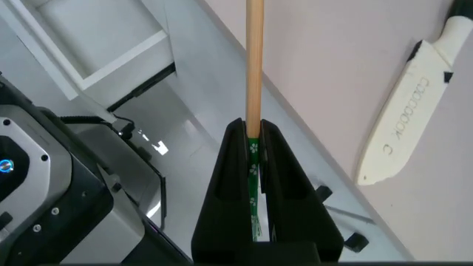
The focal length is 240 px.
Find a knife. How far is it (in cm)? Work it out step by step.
Pixel: (410, 117)
Opposite edges: (396, 82), (437, 104)
Size in the image = sqrt((437 - 396)^2 + (104 - 82)^2) = 47 px
True size: about 3.9 cm
Depth = focal length * true size / size in the image = 240 * 3.9 / 47 = 19.9 cm
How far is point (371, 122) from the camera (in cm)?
21.0
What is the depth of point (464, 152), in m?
0.219
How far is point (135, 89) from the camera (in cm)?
59.3
